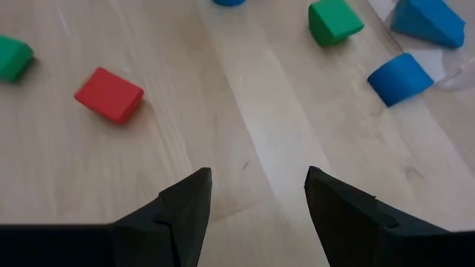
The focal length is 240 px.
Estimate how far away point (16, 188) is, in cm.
16.5
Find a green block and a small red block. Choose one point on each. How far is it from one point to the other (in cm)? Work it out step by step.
Green block: pixel (15, 50), depth ≈ 17.9 cm
Small red block: pixel (107, 93), depth ≈ 16.8 cm
Offset across the image ≈ 8.2 cm
Depth offset = 17.9 − 16.8 = 1.1 cm
Total distance = √(offset across the image² + depth offset²) = √(8.2² + 1.1²) = 8.3 cm
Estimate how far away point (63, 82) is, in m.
0.194
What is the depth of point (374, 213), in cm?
6.6
